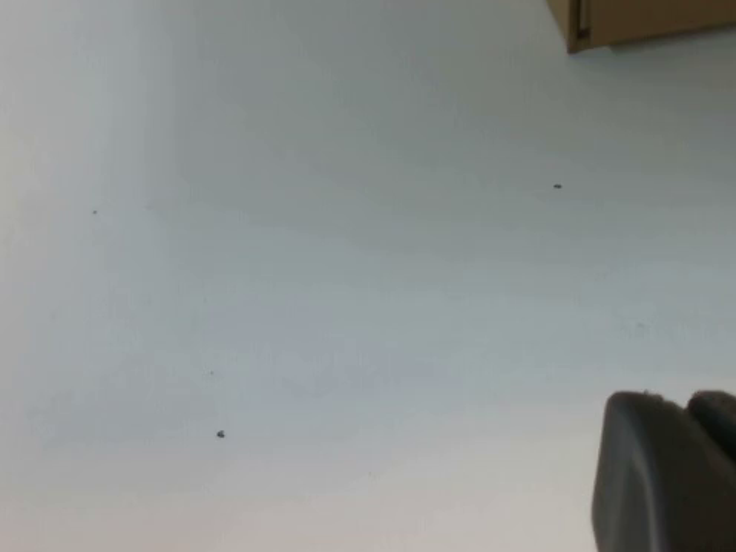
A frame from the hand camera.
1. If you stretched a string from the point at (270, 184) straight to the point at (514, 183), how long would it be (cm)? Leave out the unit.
10.8
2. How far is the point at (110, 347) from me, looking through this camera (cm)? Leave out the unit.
34.5
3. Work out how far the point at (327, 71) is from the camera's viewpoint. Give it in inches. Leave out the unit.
18.6
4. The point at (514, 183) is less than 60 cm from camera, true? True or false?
True
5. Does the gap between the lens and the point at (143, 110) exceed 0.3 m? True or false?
True
